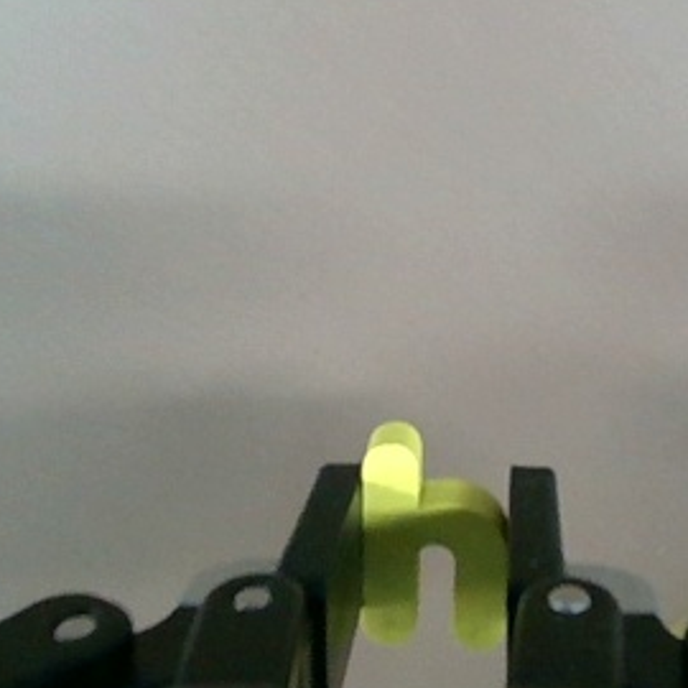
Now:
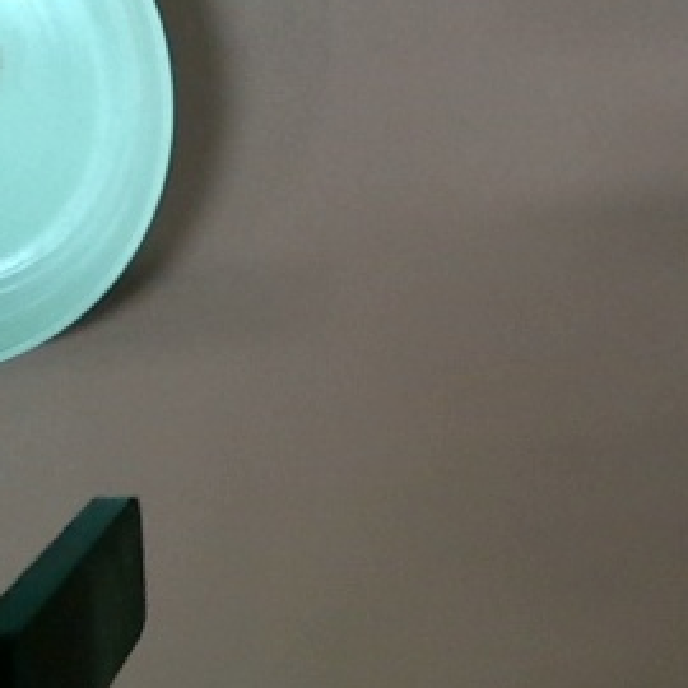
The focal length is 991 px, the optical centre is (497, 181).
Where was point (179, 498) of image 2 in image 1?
out of view
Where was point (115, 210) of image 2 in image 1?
out of view
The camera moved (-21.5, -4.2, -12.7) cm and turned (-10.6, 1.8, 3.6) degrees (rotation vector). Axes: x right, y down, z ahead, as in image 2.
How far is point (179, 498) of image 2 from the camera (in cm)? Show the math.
Match in image 1: out of view, so can't triangulate
Depth by eye ≈ 37.7 cm
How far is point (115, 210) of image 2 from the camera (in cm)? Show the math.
Match in image 1: out of view, so can't triangulate
Depth by eye ≈ 33.1 cm
